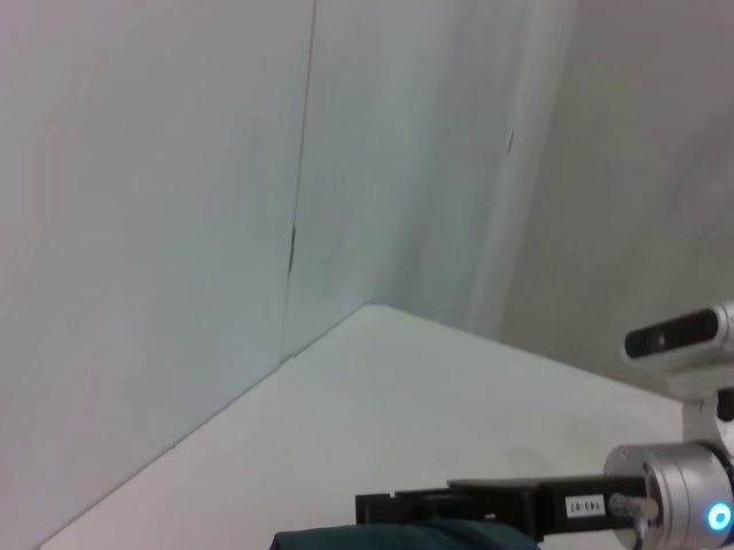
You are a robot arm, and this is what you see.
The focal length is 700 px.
(1) At what distance from the camera does the surface at column 688, row 80 appear?
Solution: 1.32 m
(2) Guess how far the surface at column 541, row 289 is from the lens.
Solution: 1.54 m
(3) Calculate the distance from the surface at column 688, row 80 to the surface at column 623, row 197.
Solution: 0.24 m
(4) Find the distance between the surface at column 559, row 126 and the camera.
Solution: 1.42 m
(5) Figure out whether the surface at column 661, row 507 or the surface at column 546, row 83 is nearer the camera.
Solution: the surface at column 661, row 507
(6) Tell me how far it is between the surface at column 546, row 83 and the surface at column 541, row 289.
Solution: 0.46 m
